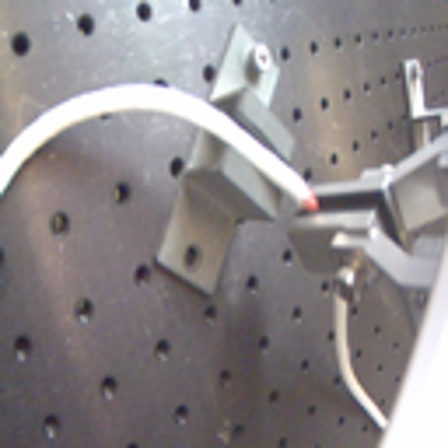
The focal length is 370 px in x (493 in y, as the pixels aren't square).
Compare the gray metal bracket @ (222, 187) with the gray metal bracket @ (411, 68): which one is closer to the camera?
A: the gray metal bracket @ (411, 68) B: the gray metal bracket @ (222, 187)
B
